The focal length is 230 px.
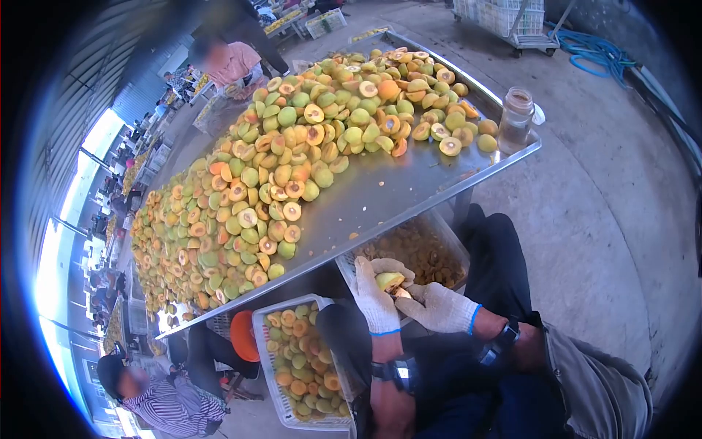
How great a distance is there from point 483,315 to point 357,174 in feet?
1.780

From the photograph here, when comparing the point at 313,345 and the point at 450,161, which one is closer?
the point at 450,161

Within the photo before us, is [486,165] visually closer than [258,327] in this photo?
Yes

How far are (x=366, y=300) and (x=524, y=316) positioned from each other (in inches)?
13.13

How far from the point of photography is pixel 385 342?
34.8 cm

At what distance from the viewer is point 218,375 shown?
0.815 meters

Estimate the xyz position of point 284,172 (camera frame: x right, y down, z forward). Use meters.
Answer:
(-0.269, -0.166, 0.642)

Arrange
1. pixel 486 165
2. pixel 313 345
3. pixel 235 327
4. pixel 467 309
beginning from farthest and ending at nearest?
pixel 235 327 → pixel 313 345 → pixel 486 165 → pixel 467 309

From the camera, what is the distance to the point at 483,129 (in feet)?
1.900

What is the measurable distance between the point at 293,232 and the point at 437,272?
521mm

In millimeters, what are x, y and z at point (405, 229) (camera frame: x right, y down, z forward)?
(142, 14, 933)

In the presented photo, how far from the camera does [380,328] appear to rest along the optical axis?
0.347 metres

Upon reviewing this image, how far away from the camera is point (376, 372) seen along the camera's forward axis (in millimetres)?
336

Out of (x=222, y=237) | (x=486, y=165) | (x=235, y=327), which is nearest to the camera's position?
(x=486, y=165)

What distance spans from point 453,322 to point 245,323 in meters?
0.958

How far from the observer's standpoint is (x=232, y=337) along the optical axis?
84.9 centimetres

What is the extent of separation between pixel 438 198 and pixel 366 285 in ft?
0.906

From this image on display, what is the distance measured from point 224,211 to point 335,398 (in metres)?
0.761

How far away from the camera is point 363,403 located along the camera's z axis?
0.391m

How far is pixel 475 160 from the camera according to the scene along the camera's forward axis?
58.0cm

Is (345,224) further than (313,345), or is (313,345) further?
(313,345)

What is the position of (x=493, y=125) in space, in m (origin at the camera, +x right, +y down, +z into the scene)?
(0.379, -0.314, 0.577)

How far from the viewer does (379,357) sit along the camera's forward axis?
34.0 centimetres
